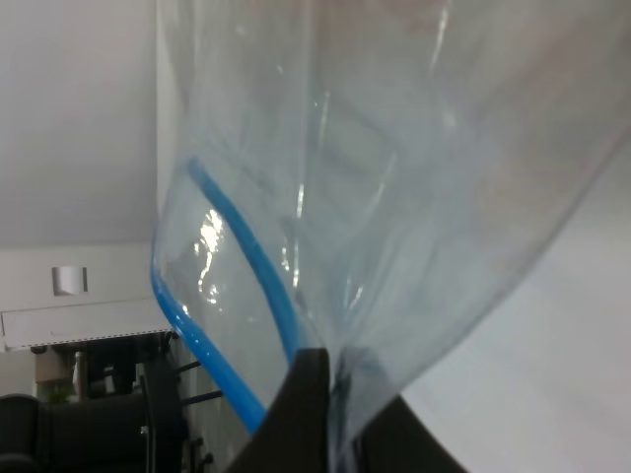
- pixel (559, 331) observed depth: 16.6 cm
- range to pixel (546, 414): 17.2 cm
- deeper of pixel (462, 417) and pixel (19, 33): pixel (19, 33)
